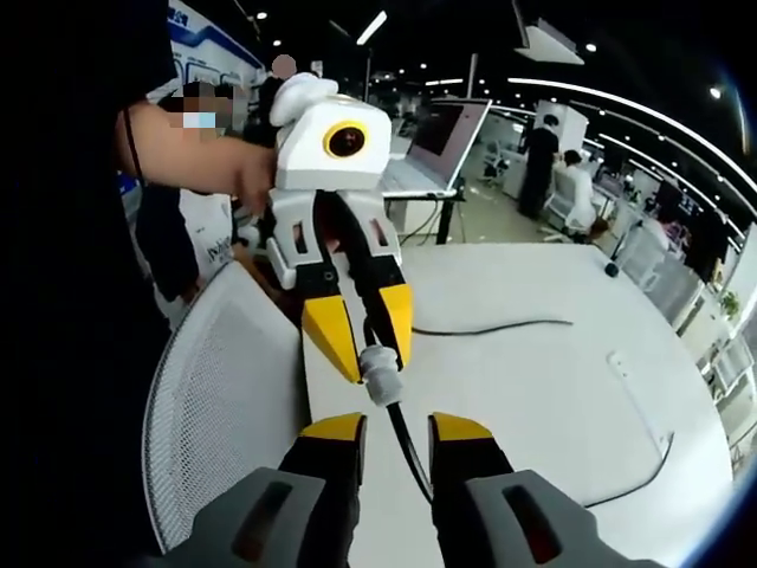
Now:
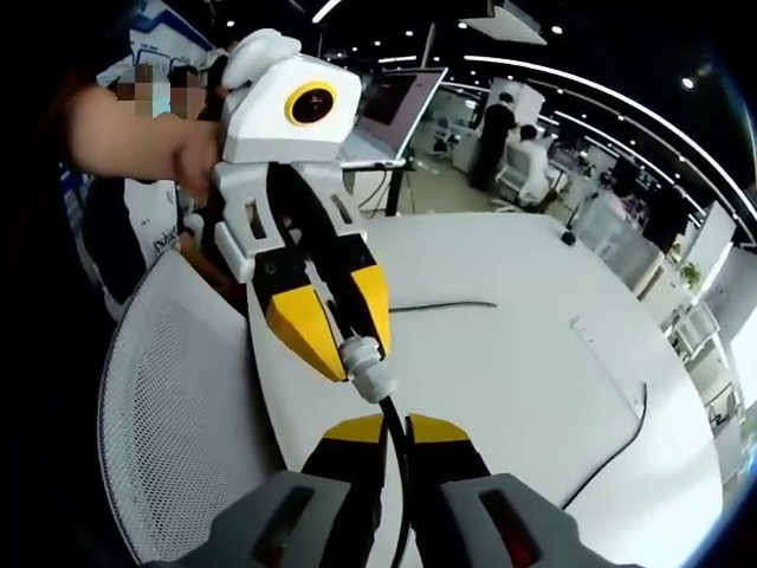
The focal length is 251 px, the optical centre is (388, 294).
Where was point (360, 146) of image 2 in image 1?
[413, 176]
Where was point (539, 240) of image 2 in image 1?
[582, 271]
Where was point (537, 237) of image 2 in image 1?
[580, 268]
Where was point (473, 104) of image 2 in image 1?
[521, 128]
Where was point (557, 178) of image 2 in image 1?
[604, 205]
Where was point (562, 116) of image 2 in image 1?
[606, 139]
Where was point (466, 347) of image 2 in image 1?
[503, 373]
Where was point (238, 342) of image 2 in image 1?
[290, 349]
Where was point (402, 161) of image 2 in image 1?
[453, 191]
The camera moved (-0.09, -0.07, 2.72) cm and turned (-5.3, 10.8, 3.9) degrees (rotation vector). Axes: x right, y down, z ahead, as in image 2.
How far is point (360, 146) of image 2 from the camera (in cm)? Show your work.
In image 1: (413, 176)
Lens distortion: too large to triangulate
Depth ≈ 54.6 cm
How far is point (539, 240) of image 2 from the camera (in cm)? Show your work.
In image 1: (582, 271)
Lens distortion: too large to triangulate
Depth ≈ 70.8 cm
